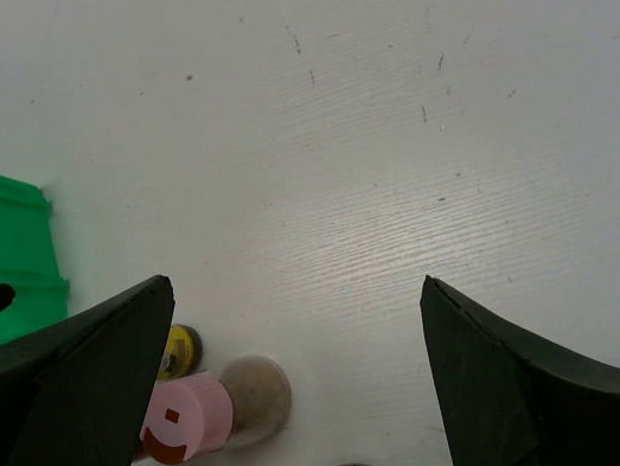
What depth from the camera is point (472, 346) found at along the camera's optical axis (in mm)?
106

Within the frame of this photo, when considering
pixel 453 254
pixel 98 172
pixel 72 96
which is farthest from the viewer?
pixel 72 96

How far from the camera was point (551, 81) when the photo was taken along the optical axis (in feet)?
1.072

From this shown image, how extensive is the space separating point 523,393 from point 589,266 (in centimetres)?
26.1

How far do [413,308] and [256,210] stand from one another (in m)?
0.153

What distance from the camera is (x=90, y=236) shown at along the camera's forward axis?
0.456 m

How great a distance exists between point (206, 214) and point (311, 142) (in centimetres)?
11.2

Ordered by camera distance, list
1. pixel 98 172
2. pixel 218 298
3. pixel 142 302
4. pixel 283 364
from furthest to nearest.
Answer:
pixel 98 172
pixel 218 298
pixel 283 364
pixel 142 302

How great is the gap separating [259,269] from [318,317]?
65 mm

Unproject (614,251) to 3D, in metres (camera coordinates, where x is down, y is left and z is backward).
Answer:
(0.012, -0.197, -0.294)

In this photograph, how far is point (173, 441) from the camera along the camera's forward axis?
0.870ft

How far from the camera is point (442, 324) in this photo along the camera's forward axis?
5.07 inches

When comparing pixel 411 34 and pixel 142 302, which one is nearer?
pixel 142 302

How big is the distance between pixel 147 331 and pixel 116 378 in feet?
0.068

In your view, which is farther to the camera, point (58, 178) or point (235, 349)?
point (58, 178)

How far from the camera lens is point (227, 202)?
406mm

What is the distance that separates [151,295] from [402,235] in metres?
0.246

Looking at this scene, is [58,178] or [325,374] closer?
[325,374]

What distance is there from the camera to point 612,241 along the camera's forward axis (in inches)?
11.65

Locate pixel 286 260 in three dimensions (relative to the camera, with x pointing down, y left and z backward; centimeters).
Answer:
(2.2, 1.9, -37.7)

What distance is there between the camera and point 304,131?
0.391 m

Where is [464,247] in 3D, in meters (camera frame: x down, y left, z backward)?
(0.010, -0.110, -0.329)

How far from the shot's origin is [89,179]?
46.9 centimetres
